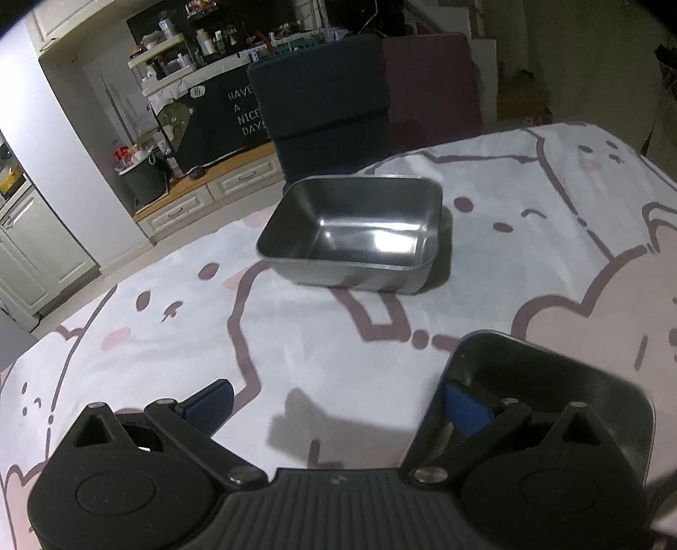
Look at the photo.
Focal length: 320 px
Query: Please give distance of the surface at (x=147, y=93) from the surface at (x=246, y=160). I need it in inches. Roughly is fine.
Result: Close to 30 inches.
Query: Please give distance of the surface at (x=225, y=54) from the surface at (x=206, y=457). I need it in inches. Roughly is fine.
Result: Close to 74 inches.
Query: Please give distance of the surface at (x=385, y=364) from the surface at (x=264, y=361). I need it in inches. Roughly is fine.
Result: Close to 3 inches.
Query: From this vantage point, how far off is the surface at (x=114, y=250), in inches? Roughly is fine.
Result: The camera is 67 inches from the surface at (x=114, y=250).
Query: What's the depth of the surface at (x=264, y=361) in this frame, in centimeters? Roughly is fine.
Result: The camera is 23 centimeters from the surface at (x=264, y=361).
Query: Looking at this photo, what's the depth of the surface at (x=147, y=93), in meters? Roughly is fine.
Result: 1.18 meters, roughly.
